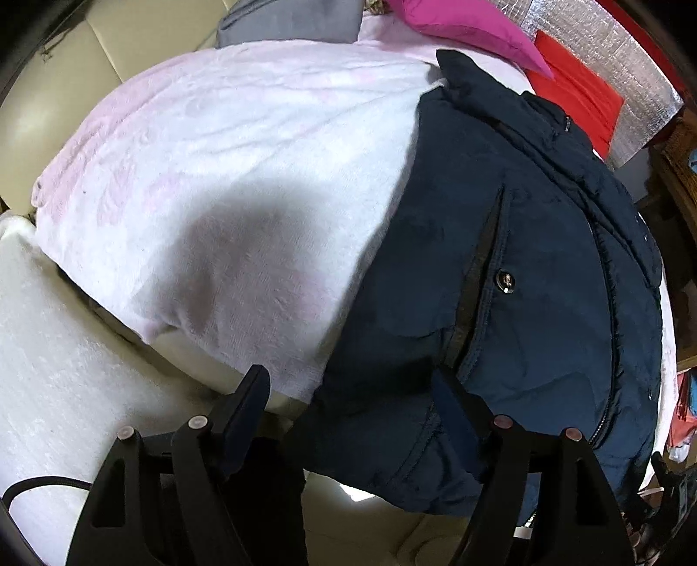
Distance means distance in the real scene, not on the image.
point-to-point distance point (393, 352)–point (150, 373): 16.8 centimetres
sensor-to-point (512, 284) distance: 14.2 centimetres
measured distance point (294, 257) to point (477, 284): 10.5 centimetres
point (150, 373) range from camera: 14.8 centimetres
